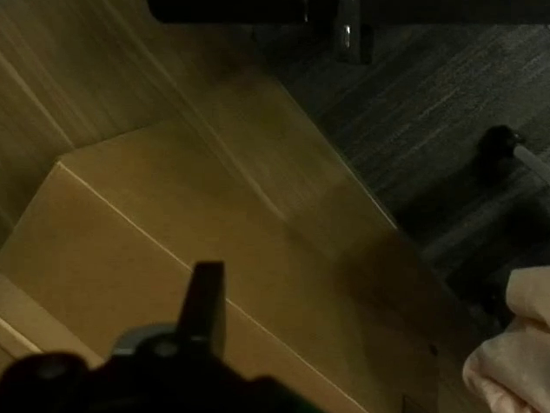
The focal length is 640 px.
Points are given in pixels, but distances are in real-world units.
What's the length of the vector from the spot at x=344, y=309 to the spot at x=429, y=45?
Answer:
Measured in 3D, the distance from the spot at x=344, y=309 to the spot at x=429, y=45 is 0.910 meters.
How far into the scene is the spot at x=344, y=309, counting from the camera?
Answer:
The camera is separated from the spot at x=344, y=309 by 0.743 meters.
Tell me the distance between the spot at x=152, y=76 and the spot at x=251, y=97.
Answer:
From the spot at x=152, y=76 to the spot at x=251, y=97 it is 0.138 meters.
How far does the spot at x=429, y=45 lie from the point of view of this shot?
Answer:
In this image, the depth of the spot at x=429, y=45 is roughly 1.459 meters.
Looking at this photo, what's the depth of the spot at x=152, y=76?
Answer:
The camera's distance to the spot at x=152, y=76 comes out to 0.843 meters.
